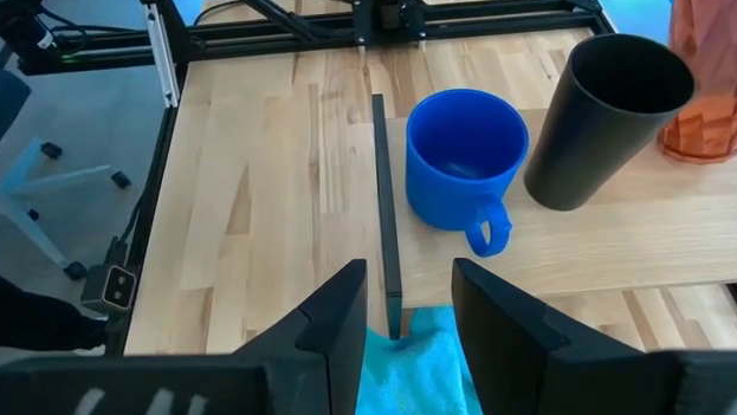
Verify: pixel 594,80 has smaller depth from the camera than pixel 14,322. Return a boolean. True
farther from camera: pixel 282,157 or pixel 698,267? pixel 282,157
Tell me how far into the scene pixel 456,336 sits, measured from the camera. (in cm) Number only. 39.1
